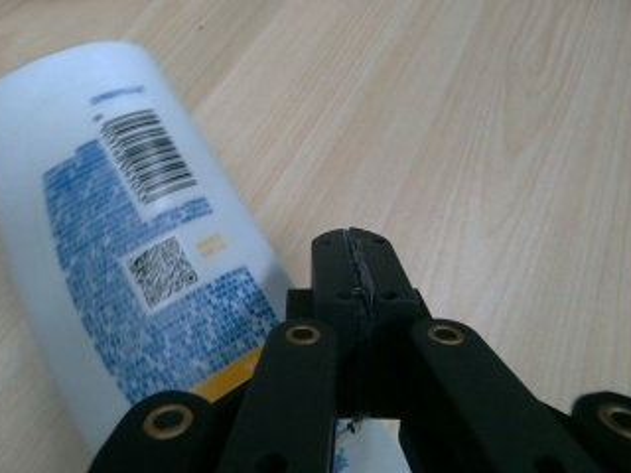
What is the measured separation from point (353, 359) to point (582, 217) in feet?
0.483

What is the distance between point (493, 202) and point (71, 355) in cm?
15.5

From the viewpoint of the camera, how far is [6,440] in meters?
0.109

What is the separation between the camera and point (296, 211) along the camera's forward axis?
15.1 cm

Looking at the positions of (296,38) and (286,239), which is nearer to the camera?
(286,239)

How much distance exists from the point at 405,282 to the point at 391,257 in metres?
0.011

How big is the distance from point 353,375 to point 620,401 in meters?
0.041

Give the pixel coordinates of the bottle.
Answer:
(103,245)

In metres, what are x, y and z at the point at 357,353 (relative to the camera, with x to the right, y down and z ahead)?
(0.008, 0.022, 0.080)

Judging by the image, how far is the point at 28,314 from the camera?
4.58 inches

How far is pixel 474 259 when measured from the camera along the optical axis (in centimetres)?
16.0

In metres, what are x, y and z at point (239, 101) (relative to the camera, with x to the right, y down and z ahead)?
(-0.029, -0.052, 0.163)

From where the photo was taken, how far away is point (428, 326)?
0.074 m

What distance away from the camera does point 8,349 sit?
116 millimetres

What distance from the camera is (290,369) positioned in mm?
63

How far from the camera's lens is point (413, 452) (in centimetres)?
7.4

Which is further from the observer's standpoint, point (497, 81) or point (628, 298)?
point (497, 81)

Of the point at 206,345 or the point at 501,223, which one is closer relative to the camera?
the point at 206,345
